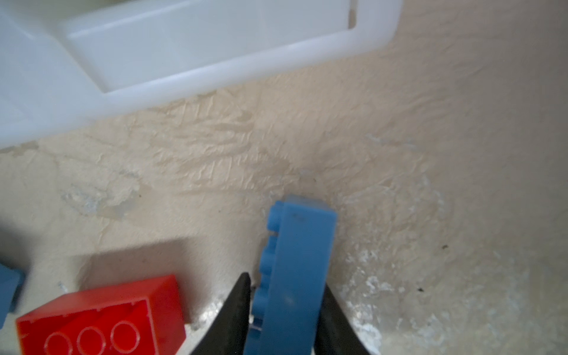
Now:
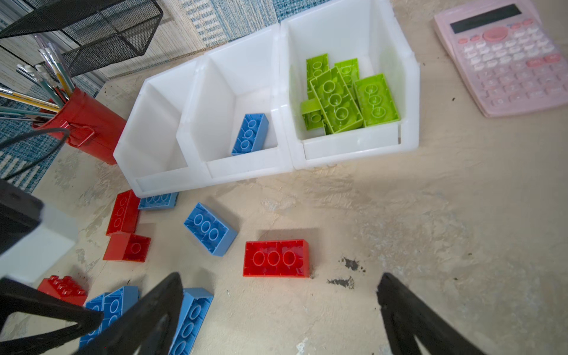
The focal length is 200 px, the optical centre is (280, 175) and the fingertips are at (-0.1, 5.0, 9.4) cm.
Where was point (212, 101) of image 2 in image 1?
out of view
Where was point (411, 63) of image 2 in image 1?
out of view
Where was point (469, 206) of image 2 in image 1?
[453, 162]
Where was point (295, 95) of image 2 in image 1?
out of view
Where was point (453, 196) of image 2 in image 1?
[431, 143]
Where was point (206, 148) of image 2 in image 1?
out of view
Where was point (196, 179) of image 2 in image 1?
out of view
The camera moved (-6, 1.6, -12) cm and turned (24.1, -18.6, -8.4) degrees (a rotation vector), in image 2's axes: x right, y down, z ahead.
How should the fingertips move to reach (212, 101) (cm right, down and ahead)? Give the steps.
In image 1: out of view, so can't triangulate
Depth by eye ≈ 28.2 cm
Right of the camera ≈ -9.6 cm
Down from the camera ≈ -9.7 cm
Offset = (right, down, depth) - fingertips = (-9.6, -9.7, 28.2) - (-0.1, 5.0, 9.4) = (-9.5, -14.7, 18.8) cm
Between the fingers? no
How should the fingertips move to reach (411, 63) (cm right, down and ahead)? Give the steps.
In image 1: out of view, so can't triangulate
Depth by eye ≈ 16.6 cm
Right of the camera ≈ 10.9 cm
Down from the camera ≈ -8.8 cm
Offset = (right, down, depth) - fingertips = (10.9, -8.8, 16.6) - (-0.1, 5.0, 9.4) = (11.0, -13.8, 7.2) cm
Between the fingers? no
